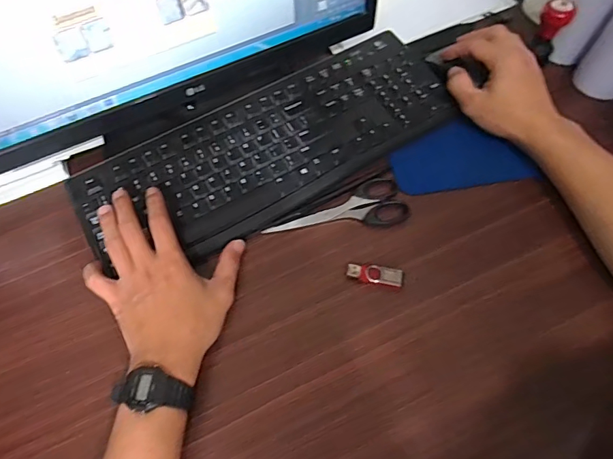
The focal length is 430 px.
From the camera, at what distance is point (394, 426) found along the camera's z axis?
0.38m

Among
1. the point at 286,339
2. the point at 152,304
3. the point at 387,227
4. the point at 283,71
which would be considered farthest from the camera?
the point at 283,71

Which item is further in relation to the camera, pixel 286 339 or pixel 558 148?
pixel 558 148

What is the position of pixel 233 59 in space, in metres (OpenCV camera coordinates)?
(-0.079, -0.180, 0.449)

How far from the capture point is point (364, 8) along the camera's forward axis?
1.560 feet

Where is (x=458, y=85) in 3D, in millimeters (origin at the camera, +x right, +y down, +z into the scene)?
(170, -164, 511)

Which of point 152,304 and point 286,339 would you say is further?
point 286,339

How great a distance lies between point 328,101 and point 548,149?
237 millimetres

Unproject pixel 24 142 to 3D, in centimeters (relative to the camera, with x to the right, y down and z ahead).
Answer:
(-27.4, -8.5, 39.1)

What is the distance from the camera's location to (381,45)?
0.56 meters

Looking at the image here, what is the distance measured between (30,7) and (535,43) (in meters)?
0.56

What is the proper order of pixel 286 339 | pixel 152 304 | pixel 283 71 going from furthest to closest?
pixel 283 71, pixel 286 339, pixel 152 304

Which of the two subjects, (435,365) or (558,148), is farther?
(558,148)

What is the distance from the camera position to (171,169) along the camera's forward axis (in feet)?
1.50

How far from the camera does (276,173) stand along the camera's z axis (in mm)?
468

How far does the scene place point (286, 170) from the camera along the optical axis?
1.546 ft

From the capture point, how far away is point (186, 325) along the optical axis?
365 mm

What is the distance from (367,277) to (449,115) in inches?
8.81

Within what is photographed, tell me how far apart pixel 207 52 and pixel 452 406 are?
408 mm

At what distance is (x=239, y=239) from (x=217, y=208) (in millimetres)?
44

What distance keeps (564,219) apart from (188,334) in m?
0.39

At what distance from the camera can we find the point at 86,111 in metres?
0.40

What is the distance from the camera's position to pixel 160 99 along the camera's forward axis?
509 millimetres
